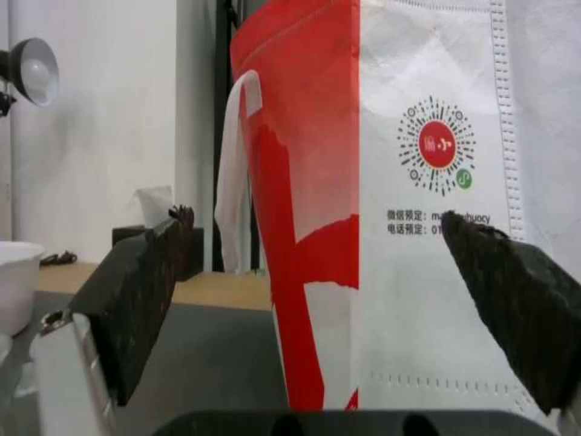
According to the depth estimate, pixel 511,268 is 8.6cm from the camera.
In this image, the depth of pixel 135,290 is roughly 8.2cm.
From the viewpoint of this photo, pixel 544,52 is 17.9cm away.
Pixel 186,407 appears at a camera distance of 31.4cm.
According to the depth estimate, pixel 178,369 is 38.1cm from the camera.
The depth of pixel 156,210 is 77.7cm.
